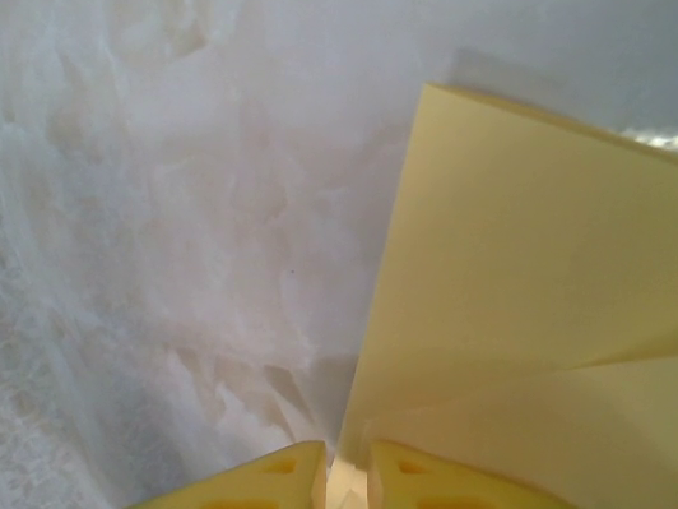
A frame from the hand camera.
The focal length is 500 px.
depth of the spot at column 363, row 211:
7.9 centimetres.
camera-to-spot at column 423, row 202 distance:
7.0 centimetres.
closer to camera (the spot at column 342, row 154 vs the spot at column 612, row 147):
The spot at column 612, row 147.
the spot at column 181, row 220 camera depth:
11.4 centimetres.
depth of the spot at column 455, row 221:
6.7 centimetres.
range to the spot at column 449, row 188:
6.7 centimetres.
